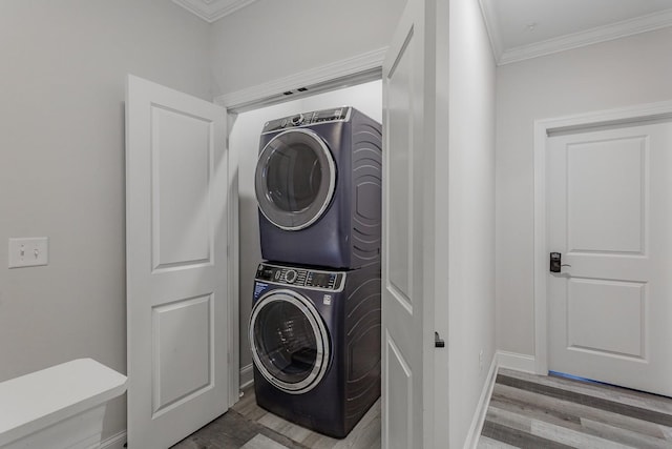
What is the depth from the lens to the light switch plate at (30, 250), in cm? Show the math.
Edge pixels: (8, 252), (48, 252)
True size parallel to the image plane ≈ 17.5 cm
Apparent size = 48 − 8 = 40 px
Focal length ≈ 330 px
Distance from the camera = focal length × true size / apparent size = 330 × 17.5 / 40 = 144.4 cm
